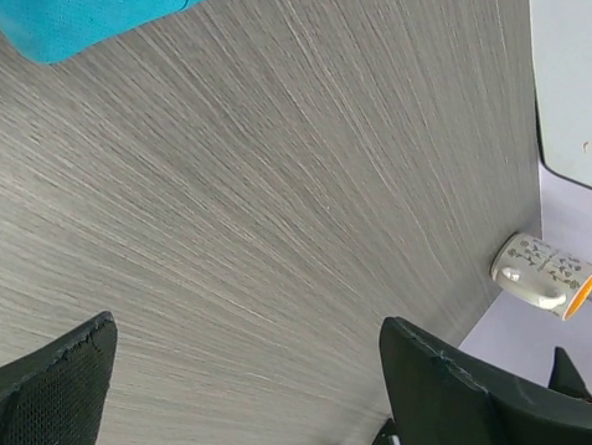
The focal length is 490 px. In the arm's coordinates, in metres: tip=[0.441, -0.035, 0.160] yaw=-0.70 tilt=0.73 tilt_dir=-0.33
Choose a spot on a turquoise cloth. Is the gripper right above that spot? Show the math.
Turquoise cloth: at (53, 8)
Spot straight below the gripper: (66, 166)
Offset right in the picture ≈ 0.003 m
Offset up in the picture ≈ 0.071 m
Picture right, in the arm's axes = (cos(yaw), sin(yaw)) = (cos(-0.70), sin(-0.70)) = (0.765, -0.644)
Picture up, in the arm's axes = (-sin(yaw), cos(yaw)) = (0.644, 0.765)
Move = offset right · picture right + offset up · picture up = 0.003 · (0.765, -0.644) + 0.071 · (0.644, 0.765) = (0.048, 0.052) m
New position = tip + move = (0.441, -0.035) + (0.048, 0.052) = (0.489, 0.017) m
Distance to move = √(0.048² + 0.052²) = 0.071 m
Lined up (within 0.02 m)? 0.071 ≥ 0.02, so no
